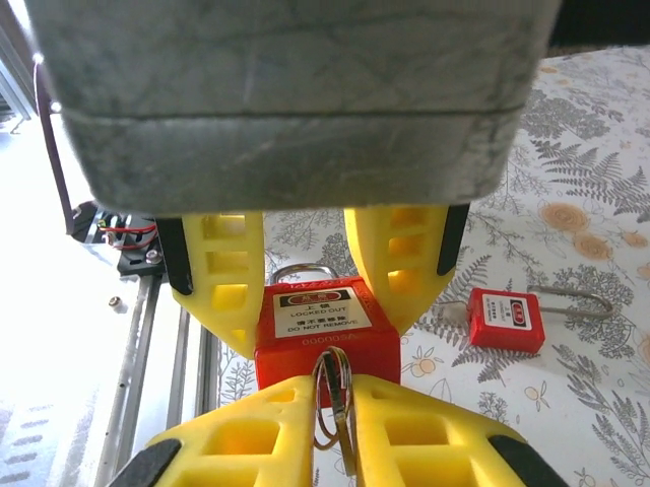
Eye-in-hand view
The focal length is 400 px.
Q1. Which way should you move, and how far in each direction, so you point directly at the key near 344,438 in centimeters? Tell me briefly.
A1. The move is 0.3cm to the right and 0.6cm down.

